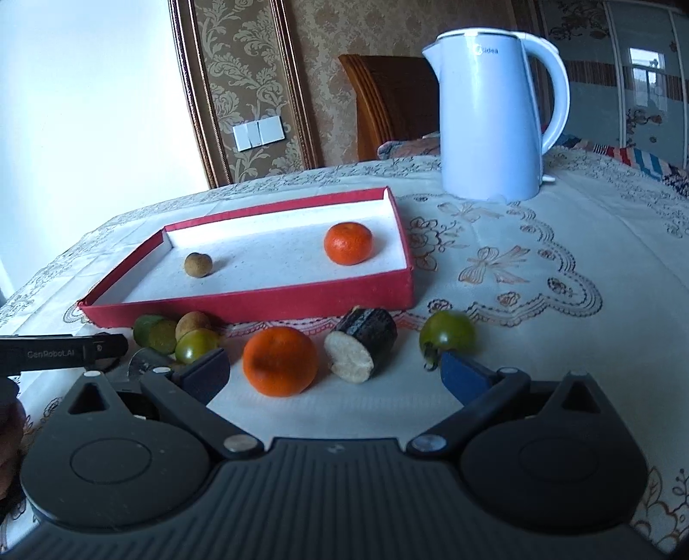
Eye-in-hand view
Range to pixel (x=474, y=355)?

Estimated at 17.1 centimetres.

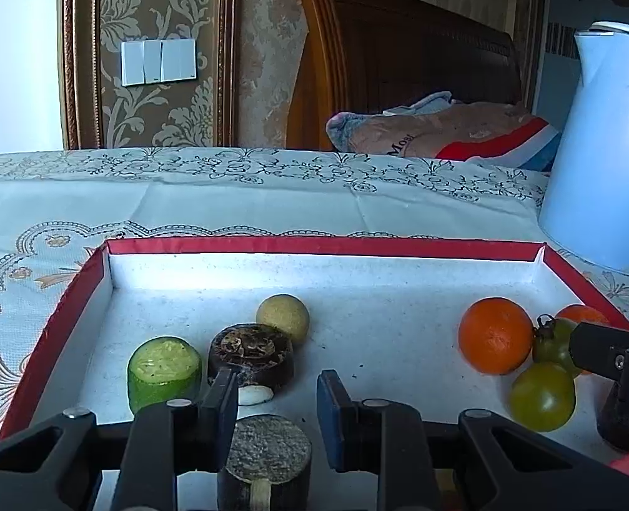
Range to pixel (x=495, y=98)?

Estimated at 213.8 centimetres.

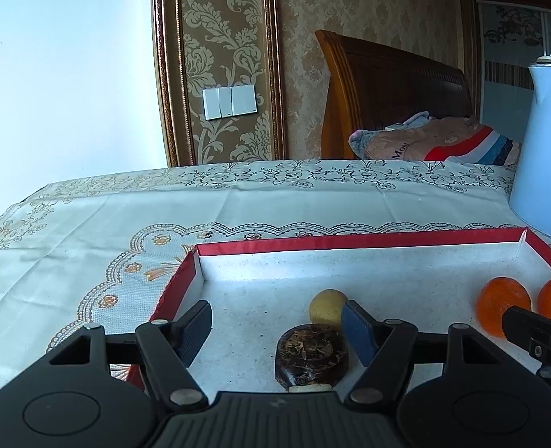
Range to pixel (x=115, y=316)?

Estimated at 20.9 centimetres.

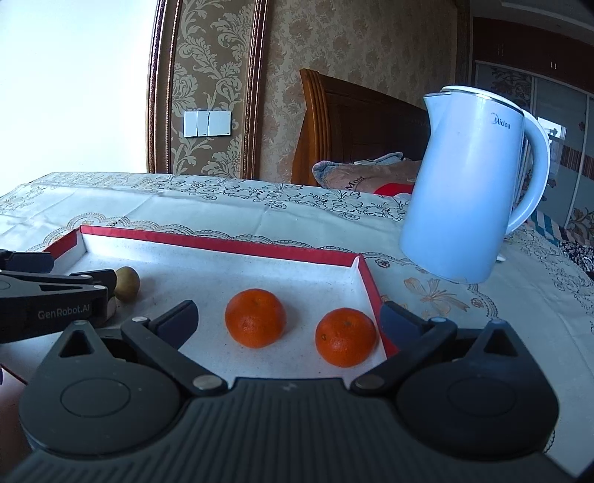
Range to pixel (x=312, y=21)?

Estimated at 97.2 centimetres.

